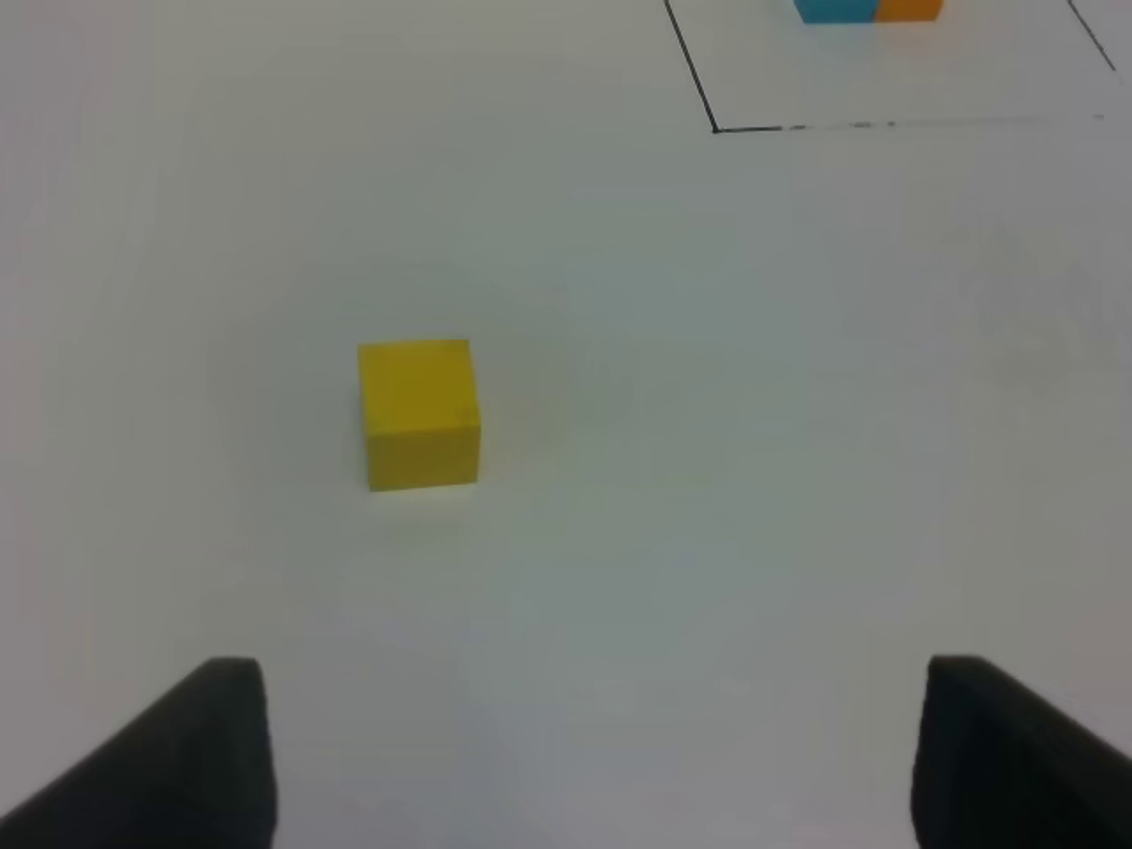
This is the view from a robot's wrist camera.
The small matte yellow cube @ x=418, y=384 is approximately 3.8 centimetres in width.
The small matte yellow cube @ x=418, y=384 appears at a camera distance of 36.8 centimetres.
